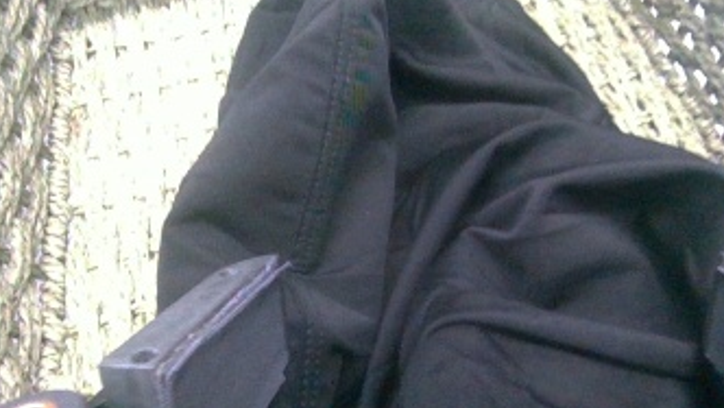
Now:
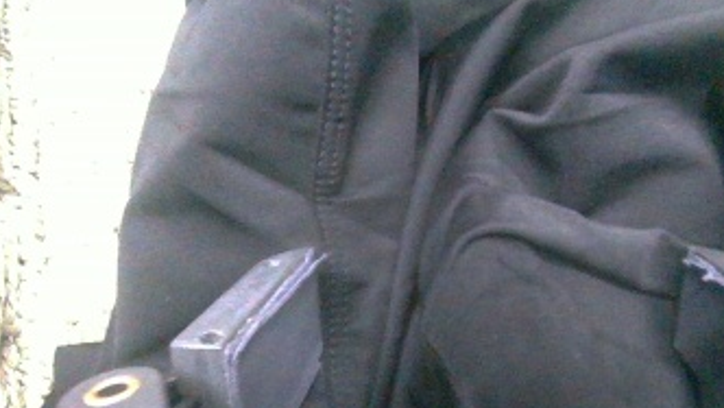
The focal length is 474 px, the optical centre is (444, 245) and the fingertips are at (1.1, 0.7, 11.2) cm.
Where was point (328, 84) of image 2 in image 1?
[312, 182]
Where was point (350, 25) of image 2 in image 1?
[337, 141]
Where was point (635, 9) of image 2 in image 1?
[580, 153]
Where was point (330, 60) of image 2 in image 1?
[317, 164]
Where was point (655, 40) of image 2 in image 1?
[594, 178]
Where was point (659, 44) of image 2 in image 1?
[598, 181]
